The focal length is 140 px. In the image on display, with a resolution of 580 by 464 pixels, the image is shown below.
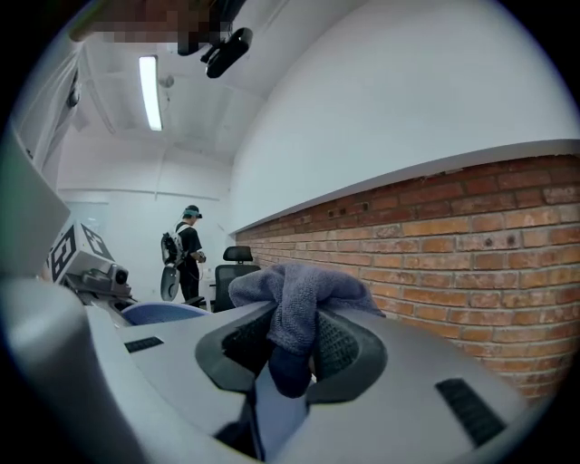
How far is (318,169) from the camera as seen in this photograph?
621 mm

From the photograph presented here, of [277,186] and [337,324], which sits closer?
[337,324]

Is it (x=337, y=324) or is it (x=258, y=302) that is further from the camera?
(x=258, y=302)

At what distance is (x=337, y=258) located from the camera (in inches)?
26.55

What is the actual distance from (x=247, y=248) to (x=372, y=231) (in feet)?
4.407

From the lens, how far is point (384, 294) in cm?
45.8

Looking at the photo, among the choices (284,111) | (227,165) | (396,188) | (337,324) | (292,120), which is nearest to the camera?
(337,324)

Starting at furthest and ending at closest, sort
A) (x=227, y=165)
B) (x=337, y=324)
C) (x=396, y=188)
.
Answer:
(x=227, y=165), (x=396, y=188), (x=337, y=324)

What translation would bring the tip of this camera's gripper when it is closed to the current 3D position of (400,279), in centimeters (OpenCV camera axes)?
(41.5, 12.4, 31.1)

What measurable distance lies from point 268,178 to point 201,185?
2.363 metres

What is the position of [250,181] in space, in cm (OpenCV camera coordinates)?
(-48.6, -61.3, 156.4)

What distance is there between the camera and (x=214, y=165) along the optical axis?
2758 millimetres

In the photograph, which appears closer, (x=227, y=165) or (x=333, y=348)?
(x=333, y=348)

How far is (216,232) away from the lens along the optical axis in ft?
8.709

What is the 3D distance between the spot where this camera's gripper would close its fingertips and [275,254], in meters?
1.142

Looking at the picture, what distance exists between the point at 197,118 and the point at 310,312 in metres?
3.133

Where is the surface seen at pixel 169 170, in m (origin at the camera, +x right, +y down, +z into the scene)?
(-2.627, -1.329, 2.229)

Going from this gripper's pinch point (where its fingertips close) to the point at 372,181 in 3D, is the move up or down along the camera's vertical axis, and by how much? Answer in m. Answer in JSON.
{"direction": "up", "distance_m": 0.236}

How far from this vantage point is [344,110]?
0.466 m

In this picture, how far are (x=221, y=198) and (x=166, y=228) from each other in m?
1.317

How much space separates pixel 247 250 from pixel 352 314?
157.3cm

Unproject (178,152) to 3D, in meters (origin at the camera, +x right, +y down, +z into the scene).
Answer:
(-2.561, -1.812, 2.328)

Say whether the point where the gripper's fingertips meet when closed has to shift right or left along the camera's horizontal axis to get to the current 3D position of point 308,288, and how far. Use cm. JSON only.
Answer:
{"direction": "right", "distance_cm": 1.9}

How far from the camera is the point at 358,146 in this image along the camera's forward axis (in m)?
0.439

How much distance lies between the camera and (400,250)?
0.432 meters

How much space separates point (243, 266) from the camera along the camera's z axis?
149.7 cm

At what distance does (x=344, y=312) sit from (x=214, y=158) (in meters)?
3.730
